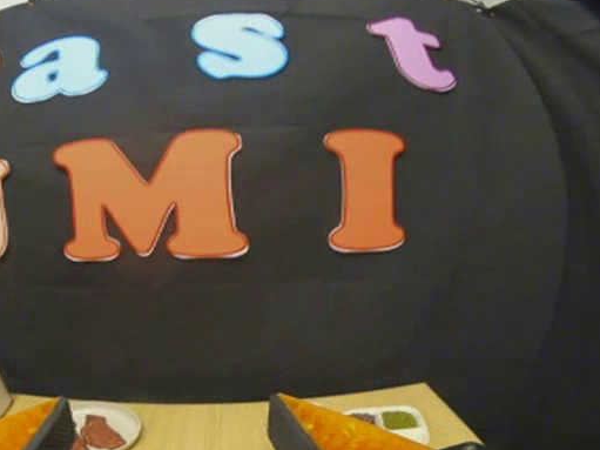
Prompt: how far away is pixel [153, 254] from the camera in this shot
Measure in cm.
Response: 66.4 cm

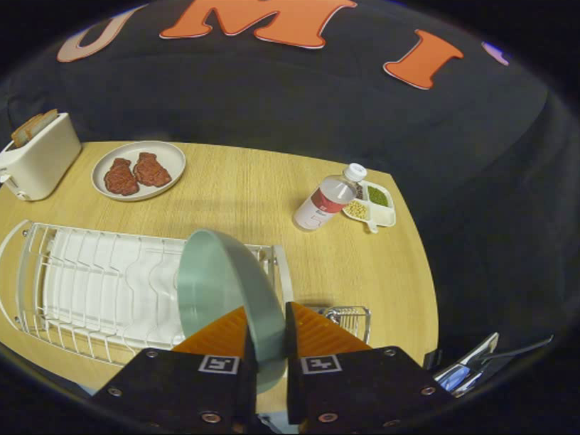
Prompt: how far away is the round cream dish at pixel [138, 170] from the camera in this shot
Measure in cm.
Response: 37.4 cm

